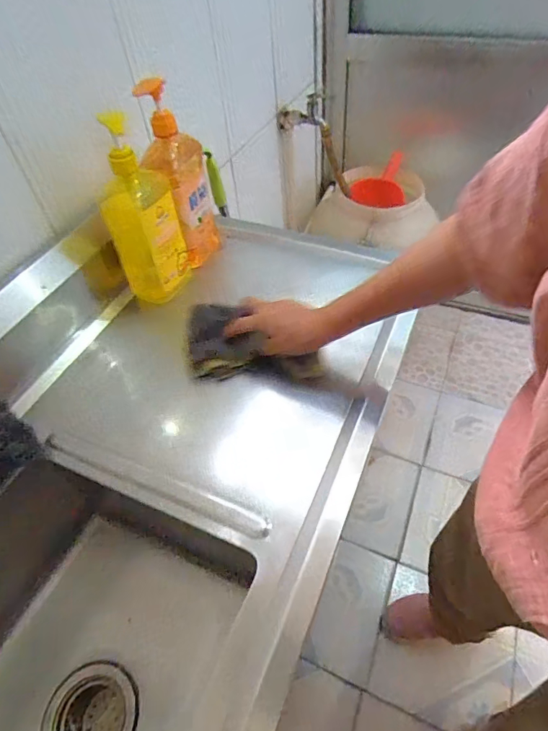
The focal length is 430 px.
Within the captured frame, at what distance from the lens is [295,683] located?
1.036 metres

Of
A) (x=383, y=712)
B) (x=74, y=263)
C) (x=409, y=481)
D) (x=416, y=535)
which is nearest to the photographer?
(x=74, y=263)

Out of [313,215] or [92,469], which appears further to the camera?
[313,215]

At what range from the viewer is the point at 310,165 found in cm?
128.2

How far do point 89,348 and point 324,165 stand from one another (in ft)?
3.211

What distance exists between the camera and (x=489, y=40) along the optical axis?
3.931 ft

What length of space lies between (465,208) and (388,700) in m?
1.131

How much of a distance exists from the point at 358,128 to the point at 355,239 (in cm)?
32.4

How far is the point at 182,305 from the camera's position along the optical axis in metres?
0.707

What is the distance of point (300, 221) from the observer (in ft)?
4.792

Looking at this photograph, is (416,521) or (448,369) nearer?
(416,521)

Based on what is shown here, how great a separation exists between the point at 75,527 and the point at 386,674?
0.883 meters

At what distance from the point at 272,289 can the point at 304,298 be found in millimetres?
67

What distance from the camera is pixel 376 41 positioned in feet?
3.693

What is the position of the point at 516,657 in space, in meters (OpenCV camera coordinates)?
(0.581, 0.697, 1.041)

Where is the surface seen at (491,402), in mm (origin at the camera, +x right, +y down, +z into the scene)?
(743, 125, 1477)

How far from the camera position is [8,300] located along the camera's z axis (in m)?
0.539

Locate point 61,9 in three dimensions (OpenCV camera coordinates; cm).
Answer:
(-27.6, -46.3, 56.1)

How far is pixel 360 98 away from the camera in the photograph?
1.211m

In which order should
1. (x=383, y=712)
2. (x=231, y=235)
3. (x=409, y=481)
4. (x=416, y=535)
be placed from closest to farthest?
(x=231, y=235) < (x=383, y=712) < (x=416, y=535) < (x=409, y=481)

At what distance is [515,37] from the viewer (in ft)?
3.942

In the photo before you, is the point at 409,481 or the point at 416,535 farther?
the point at 409,481

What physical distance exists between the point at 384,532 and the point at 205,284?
0.952m
